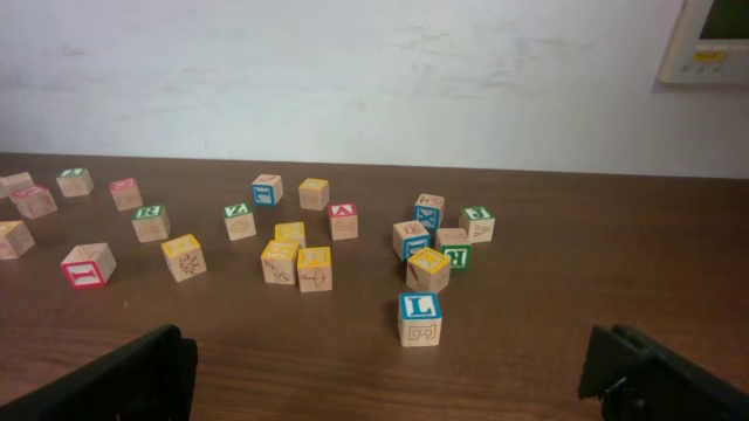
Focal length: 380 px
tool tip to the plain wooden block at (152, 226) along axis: 31.3 cm.
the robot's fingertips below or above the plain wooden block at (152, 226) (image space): Below.
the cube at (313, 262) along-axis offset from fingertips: 23.0 cm.
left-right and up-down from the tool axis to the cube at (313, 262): 5.6 cm to the left, 12.1 cm down.
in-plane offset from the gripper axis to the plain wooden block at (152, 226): 25.3 cm to the left, 12.7 cm down.
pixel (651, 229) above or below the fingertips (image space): Above.
